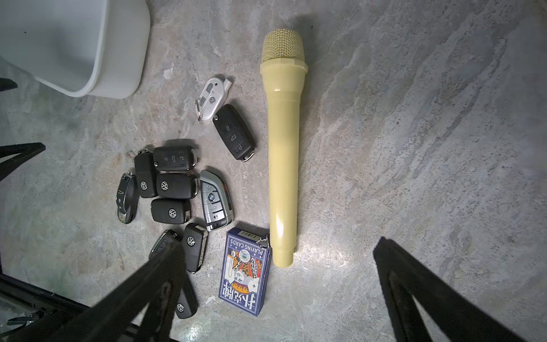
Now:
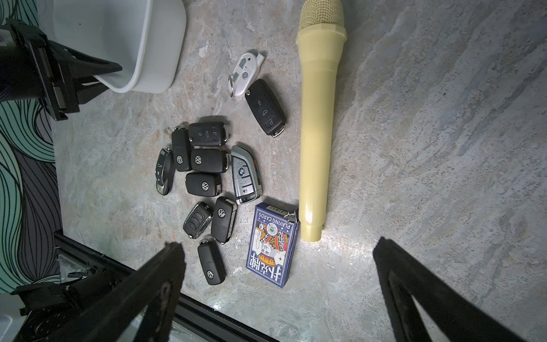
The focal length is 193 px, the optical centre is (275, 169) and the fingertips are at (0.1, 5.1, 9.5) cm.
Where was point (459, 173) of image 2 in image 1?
[414, 195]
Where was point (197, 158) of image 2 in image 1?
[163, 184]
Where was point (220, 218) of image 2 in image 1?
[189, 247]
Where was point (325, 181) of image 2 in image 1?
[294, 203]
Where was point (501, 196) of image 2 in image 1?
[450, 214]
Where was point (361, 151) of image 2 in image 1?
[328, 174]
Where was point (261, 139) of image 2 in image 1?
[231, 163]
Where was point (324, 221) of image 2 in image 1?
[296, 243]
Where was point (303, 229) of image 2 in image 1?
[276, 252]
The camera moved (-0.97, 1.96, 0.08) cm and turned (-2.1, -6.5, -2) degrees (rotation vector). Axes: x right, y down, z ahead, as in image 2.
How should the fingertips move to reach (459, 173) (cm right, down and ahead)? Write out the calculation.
Match in image 1: (414, 195)
Lens distortion: small, but non-square pixels can throw off triangulation
Depth by eye: about 18.5 cm
Right of the camera: about 17.8 cm
Down from the camera: about 0.4 cm
From the fingertips = (right, down, depth) - fingertips = (17.8, 0.4, 18.5) - (0.1, 5.1, 9.5) = (17.7, -4.7, 9.0) cm
Between the fingers? no
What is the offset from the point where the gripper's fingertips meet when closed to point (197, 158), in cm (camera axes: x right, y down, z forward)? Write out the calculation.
Match in image 1: (163, 184)
Lens distortion: small, but non-square pixels can throw off triangulation
Depth by eye: about 28.8 cm
Right of the camera = (x - centre x) * depth / focal length = (197 - 275) * 28.8 / 193 = -11.6 cm
Down from the camera = (y - centre y) * depth / focal length = (158 - 169) * 28.8 / 193 = -1.6 cm
From the fingertips = (right, down, depth) - fingertips = (-11.6, -1.6, 28.8) - (0.1, 5.1, 9.5) = (-11.7, -6.7, 19.3) cm
Between the fingers? no
